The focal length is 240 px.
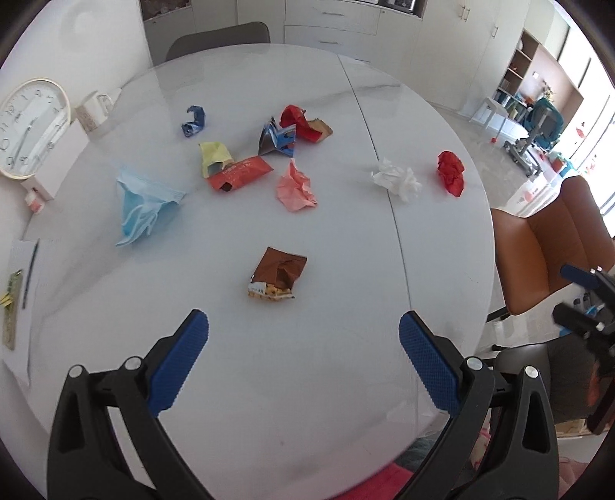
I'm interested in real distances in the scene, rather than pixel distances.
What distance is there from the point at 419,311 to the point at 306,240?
0.16 meters

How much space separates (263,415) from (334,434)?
7.6 cm

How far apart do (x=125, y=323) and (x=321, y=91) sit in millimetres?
576

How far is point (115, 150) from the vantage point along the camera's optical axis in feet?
1.18

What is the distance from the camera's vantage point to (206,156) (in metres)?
0.32

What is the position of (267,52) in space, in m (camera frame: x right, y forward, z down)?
(-0.121, 0.597, -0.690)

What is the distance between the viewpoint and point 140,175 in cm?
32.3

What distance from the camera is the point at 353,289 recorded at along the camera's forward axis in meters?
0.26

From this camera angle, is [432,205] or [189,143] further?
[189,143]

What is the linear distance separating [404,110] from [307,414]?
23.71 inches

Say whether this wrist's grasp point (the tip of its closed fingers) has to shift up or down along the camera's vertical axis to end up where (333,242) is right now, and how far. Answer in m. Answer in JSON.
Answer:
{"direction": "up", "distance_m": 0.046}

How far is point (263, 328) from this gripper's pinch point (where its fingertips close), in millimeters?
120

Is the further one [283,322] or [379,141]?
[379,141]

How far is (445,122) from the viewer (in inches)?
17.75

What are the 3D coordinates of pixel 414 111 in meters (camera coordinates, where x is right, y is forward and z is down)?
(0.269, 0.451, -0.338)

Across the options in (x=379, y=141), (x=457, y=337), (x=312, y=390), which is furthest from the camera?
(x=379, y=141)

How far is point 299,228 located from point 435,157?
311 millimetres

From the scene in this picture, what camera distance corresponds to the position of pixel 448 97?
71.88 inches

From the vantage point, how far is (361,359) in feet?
0.73

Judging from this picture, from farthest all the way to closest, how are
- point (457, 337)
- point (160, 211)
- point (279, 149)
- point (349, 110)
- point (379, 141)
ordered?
point (349, 110) → point (379, 141) → point (279, 149) → point (160, 211) → point (457, 337)

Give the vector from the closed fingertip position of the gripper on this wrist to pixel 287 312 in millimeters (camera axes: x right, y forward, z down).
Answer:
(-16, 113, 28)

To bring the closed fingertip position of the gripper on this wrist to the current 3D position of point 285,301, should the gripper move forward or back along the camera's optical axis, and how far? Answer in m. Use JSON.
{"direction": "forward", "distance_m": 0.118}

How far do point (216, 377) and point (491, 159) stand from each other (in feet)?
8.98

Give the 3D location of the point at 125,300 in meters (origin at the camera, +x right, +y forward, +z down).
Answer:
(-0.223, 0.232, 0.060)

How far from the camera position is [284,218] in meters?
0.29

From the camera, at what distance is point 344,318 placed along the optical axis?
243 mm

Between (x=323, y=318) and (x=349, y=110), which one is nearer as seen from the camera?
(x=323, y=318)
